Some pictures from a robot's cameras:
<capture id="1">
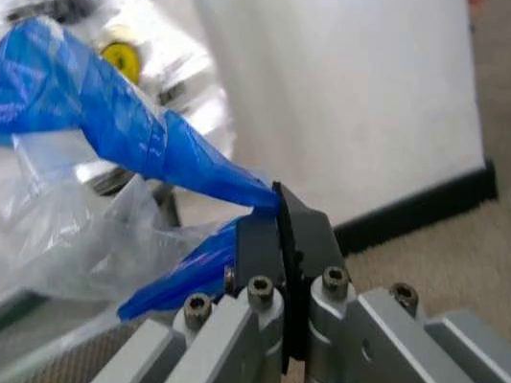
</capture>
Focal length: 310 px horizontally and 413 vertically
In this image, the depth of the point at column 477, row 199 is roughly 52 centimeters.
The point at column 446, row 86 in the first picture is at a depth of 48 centimeters.
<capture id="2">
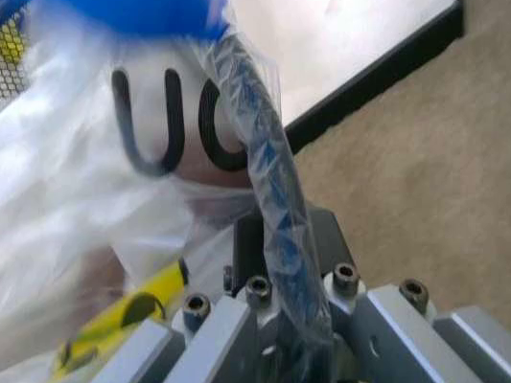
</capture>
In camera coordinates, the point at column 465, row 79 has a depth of 50 centimeters.
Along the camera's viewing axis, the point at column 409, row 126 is 50 centimeters out.
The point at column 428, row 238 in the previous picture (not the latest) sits 51 centimeters from the camera.
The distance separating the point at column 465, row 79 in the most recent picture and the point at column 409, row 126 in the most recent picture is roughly 10 centimeters.
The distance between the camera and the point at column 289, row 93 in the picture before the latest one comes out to 50 centimeters.
